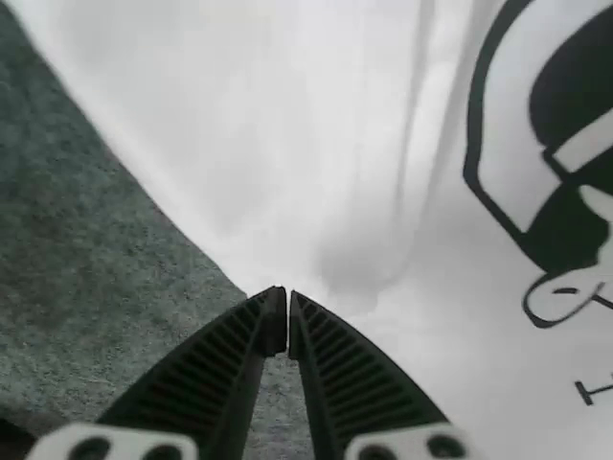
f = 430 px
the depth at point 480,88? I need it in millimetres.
approx. 120 millimetres
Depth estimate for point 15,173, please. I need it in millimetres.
approx. 147 millimetres
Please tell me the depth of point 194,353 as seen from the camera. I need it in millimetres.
approx. 98 millimetres
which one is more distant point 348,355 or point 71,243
point 71,243
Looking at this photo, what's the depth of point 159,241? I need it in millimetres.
approx. 159 millimetres
